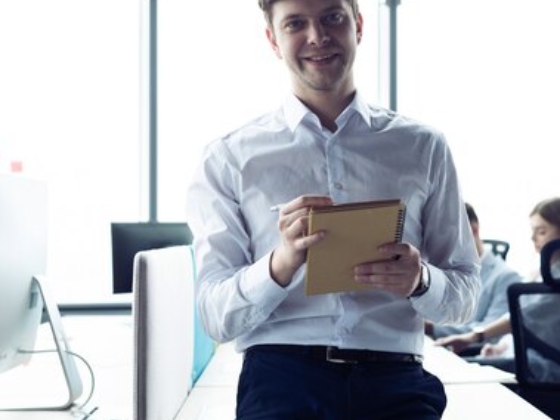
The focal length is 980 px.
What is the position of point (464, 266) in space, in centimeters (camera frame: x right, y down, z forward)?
(36, 11, 190)

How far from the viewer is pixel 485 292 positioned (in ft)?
15.9

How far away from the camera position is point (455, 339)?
4.44 m

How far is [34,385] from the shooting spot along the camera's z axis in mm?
2852

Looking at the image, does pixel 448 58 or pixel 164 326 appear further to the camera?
pixel 448 58

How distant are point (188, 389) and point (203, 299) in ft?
2.74

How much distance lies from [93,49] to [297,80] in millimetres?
4340

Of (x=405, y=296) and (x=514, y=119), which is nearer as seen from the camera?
(x=405, y=296)

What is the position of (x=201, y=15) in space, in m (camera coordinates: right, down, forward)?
(-0.48, -1.20, 6.09)

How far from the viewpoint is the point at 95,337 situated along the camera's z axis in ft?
13.3

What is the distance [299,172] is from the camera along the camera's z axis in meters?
1.84

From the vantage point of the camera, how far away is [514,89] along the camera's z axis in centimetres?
606

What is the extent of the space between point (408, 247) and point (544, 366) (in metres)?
1.70

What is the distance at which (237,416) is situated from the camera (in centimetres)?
175

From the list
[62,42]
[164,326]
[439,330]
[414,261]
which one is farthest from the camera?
[62,42]

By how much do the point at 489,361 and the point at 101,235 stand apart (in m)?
2.75

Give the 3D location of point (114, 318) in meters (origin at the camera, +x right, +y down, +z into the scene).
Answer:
(-0.82, 0.54, 4.89)

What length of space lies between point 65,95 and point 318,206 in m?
4.56

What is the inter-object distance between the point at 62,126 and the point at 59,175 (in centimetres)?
29

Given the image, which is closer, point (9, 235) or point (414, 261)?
point (414, 261)

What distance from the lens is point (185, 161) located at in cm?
609

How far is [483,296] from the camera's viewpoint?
4.83m

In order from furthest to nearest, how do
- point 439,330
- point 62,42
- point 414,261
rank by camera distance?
point 62,42
point 439,330
point 414,261
